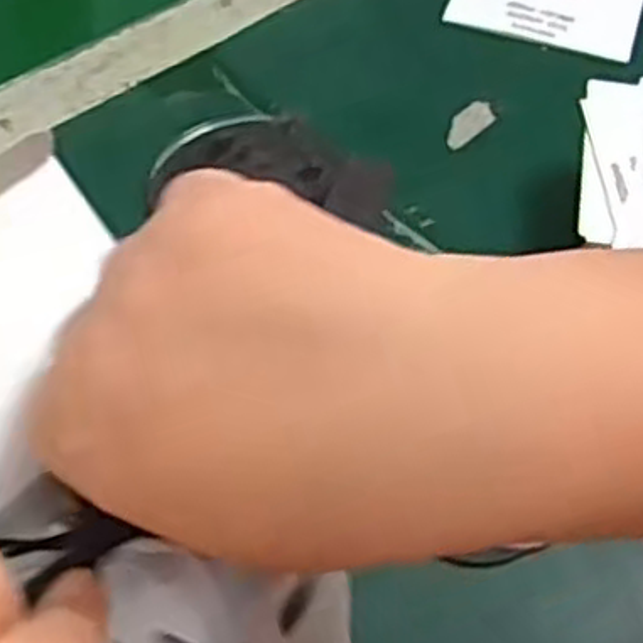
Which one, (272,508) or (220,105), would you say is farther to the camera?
(220,105)

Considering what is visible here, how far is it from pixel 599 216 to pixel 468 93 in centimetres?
14.2

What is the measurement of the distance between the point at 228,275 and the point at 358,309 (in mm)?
29

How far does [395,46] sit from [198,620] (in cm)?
37.0

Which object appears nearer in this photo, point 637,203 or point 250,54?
point 637,203

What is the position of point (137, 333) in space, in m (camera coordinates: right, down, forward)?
(-0.037, 0.002, 0.226)

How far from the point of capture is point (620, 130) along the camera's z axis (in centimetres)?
44.7

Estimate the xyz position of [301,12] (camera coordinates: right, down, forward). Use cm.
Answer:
(-1.1, -16.4, 57.5)

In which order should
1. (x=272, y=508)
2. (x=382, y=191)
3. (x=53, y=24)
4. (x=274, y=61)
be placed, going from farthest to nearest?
(x=53, y=24)
(x=274, y=61)
(x=382, y=191)
(x=272, y=508)

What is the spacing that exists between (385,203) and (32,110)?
0.173m

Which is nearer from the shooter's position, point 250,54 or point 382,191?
point 382,191

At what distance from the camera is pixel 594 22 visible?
1.870ft

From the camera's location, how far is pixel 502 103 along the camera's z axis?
53.2cm

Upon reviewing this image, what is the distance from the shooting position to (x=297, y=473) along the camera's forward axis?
218 millimetres

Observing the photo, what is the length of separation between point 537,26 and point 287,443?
0.413 m

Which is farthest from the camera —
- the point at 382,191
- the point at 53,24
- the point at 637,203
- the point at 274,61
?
the point at 53,24

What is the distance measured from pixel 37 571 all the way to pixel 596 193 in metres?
0.257

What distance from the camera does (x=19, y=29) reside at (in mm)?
662

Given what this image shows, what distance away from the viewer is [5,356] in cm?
27.3

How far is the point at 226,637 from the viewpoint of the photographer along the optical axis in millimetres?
269

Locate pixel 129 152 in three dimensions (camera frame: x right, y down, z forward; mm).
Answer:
(-86, -76, 494)

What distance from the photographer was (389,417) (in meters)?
0.213

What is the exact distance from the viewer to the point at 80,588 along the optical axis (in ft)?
0.862
